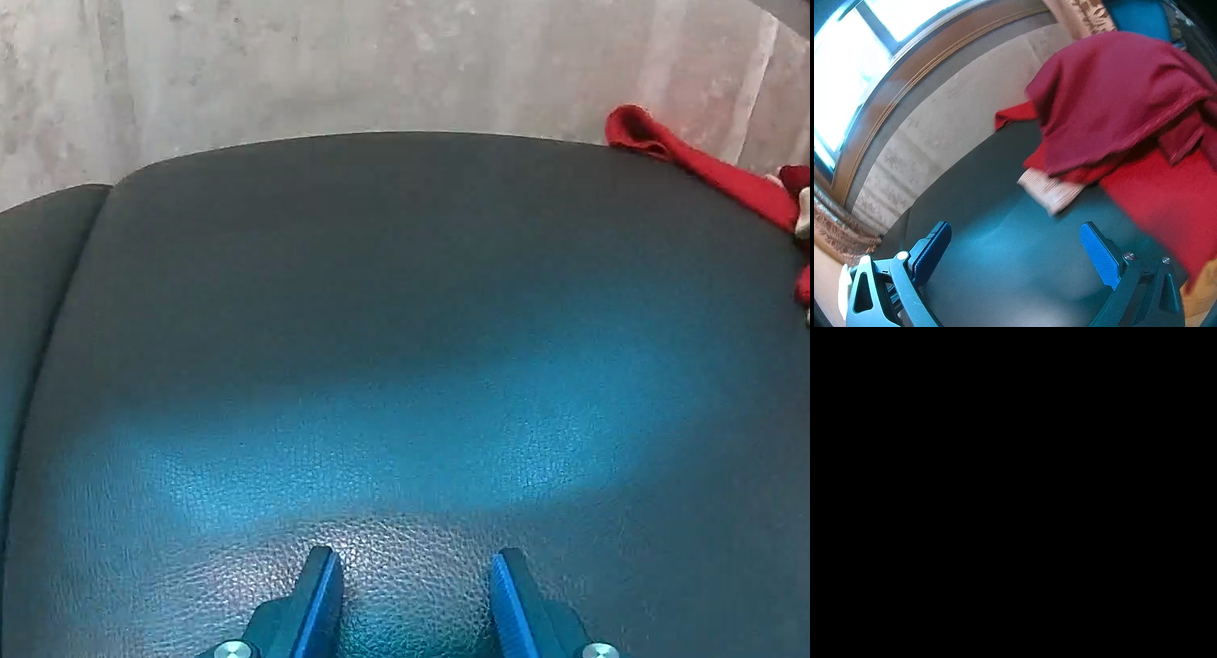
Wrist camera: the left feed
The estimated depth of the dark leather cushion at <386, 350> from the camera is 7.7 inches.
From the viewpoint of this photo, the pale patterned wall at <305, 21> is 14.8 inches away.
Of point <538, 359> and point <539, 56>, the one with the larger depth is point <539, 56>.
